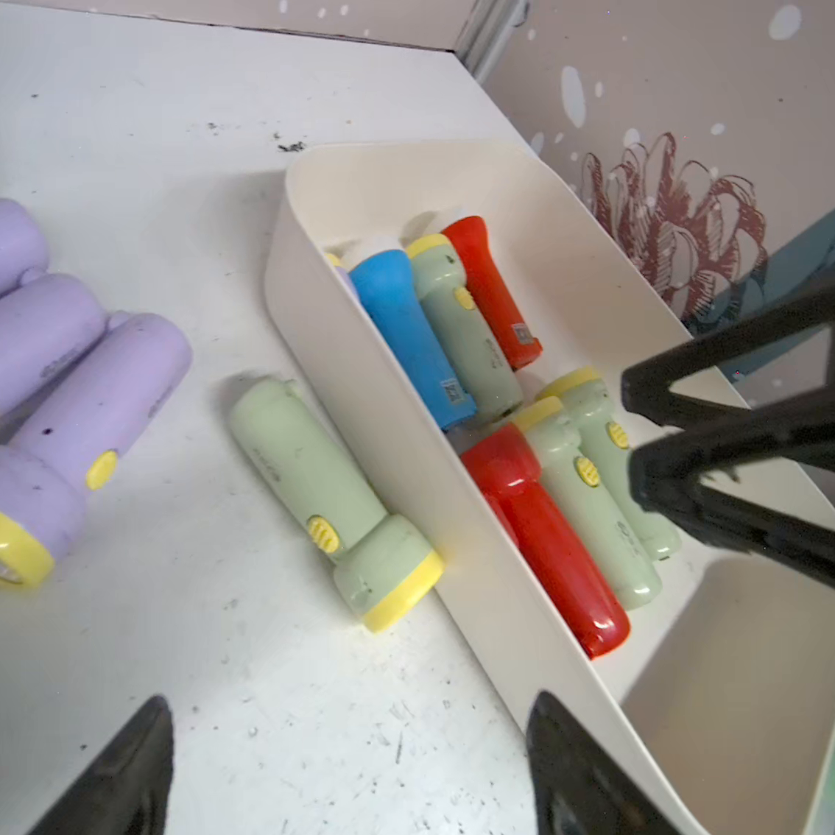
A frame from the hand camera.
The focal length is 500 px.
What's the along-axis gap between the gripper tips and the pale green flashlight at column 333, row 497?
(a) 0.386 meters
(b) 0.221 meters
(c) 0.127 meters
c
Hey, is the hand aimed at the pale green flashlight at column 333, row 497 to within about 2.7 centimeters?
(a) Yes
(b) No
b
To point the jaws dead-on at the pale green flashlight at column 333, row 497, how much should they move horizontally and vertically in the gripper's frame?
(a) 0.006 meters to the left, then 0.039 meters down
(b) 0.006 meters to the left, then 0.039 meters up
a
